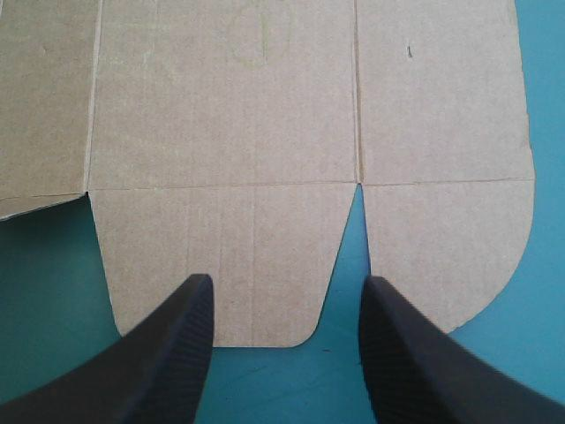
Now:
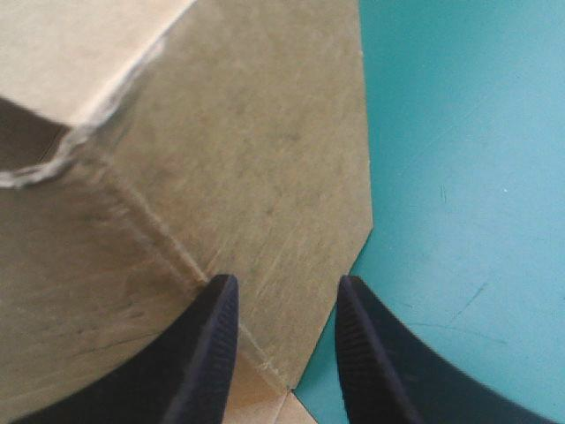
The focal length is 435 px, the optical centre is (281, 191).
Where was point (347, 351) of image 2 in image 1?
on the gripper
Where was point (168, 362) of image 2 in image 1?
on the gripper
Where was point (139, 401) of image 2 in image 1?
on the gripper
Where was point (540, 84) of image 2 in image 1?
out of view
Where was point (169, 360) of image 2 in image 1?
on the gripper
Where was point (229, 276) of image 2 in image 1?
on the gripper
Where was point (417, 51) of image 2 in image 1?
out of view
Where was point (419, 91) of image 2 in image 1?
out of view
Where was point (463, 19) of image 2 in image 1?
out of view
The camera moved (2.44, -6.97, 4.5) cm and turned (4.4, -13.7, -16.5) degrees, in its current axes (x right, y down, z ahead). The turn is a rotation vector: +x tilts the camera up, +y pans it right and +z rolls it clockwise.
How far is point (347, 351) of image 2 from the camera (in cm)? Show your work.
Same point in image 1: it moves with the camera, so can't triangulate
Estimated depth ≈ 10.4 cm
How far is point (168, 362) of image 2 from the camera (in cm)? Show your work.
Same point in image 1: it moves with the camera, so can't triangulate
Estimated depth ≈ 7.6 cm
